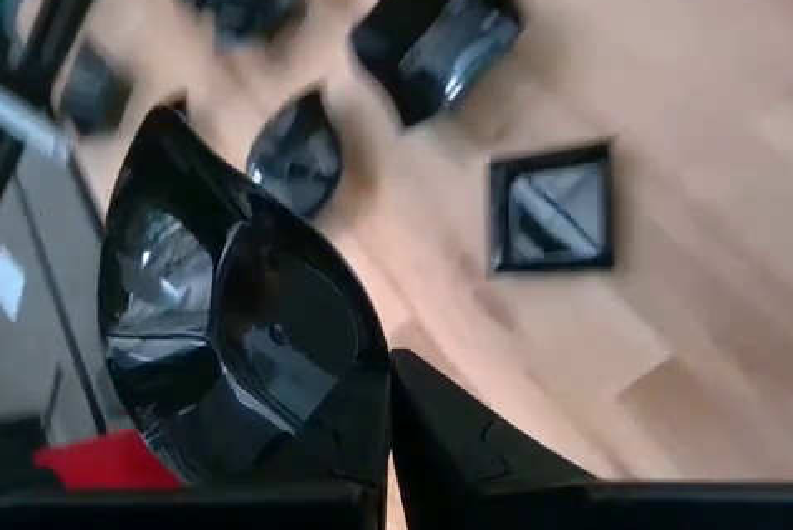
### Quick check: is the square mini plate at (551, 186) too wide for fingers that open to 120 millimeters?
no

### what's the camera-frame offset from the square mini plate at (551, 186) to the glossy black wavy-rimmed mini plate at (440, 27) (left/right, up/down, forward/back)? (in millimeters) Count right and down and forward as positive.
(-53, -88, +16)

